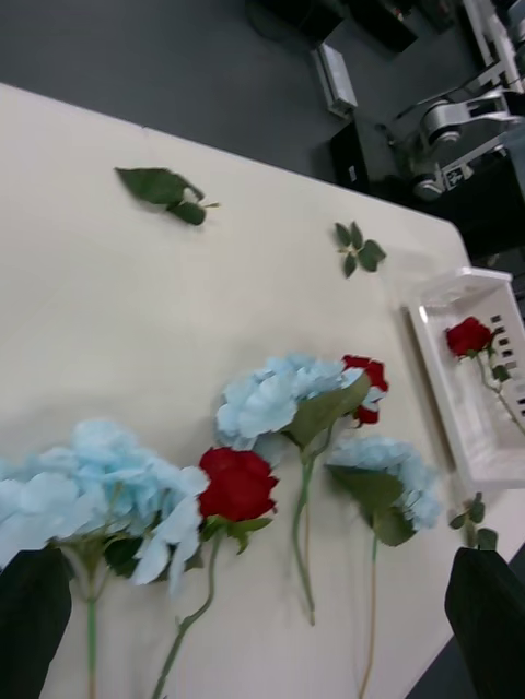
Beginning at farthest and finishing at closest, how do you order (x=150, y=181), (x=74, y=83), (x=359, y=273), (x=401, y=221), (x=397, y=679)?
1. (x=74, y=83)
2. (x=401, y=221)
3. (x=359, y=273)
4. (x=397, y=679)
5. (x=150, y=181)

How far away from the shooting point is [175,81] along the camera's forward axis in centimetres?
168.4

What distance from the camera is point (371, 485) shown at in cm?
50.0

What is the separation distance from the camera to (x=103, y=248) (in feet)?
1.370

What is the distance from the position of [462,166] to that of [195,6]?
1425mm

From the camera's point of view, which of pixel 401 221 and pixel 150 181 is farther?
pixel 401 221

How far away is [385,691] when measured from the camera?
499mm

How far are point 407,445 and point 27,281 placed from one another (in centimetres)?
44.6

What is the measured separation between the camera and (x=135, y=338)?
41.4 cm

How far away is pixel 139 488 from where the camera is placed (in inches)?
12.41

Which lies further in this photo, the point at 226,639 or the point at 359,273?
the point at 359,273

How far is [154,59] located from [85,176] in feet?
5.117

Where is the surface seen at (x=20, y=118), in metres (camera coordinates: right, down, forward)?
(-0.225, -0.218, 0.398)

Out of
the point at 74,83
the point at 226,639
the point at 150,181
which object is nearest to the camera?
the point at 226,639

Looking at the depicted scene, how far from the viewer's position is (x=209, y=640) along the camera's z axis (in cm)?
37.8

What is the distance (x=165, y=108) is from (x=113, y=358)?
1.544 meters

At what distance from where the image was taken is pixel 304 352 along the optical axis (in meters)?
0.573

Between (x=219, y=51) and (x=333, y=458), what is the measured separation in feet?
6.738

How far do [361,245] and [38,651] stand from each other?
0.733 m

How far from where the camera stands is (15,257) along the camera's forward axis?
36.1cm

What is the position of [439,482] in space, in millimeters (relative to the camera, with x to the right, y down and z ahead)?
(295, 219, 704)

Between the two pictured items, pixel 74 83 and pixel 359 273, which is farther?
pixel 74 83

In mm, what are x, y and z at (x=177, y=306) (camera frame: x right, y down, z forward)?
(-88, -47, 457)
